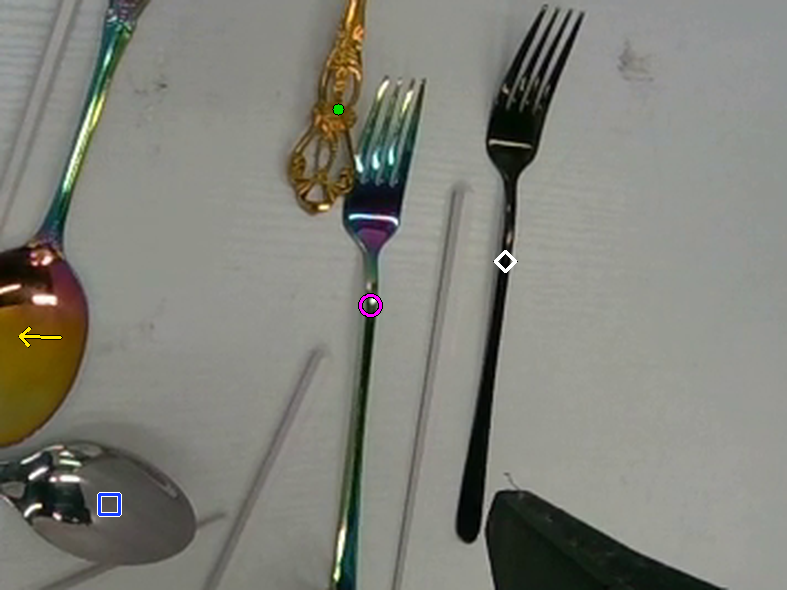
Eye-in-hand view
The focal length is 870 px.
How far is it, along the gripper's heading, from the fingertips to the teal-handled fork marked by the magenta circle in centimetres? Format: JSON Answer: {"estimate_cm": 15.8}
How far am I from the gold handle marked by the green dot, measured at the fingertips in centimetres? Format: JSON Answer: {"estimate_cm": 20.0}
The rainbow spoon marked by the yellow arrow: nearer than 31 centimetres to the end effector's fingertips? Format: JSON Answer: {"estimate": true}
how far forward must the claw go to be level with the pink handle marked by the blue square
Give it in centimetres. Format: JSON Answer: {"estimate_cm": 8.2}
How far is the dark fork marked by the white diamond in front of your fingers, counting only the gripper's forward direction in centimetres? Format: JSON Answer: {"estimate_cm": 18.1}
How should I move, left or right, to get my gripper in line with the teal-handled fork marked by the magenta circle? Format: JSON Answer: {"estimate": "right"}
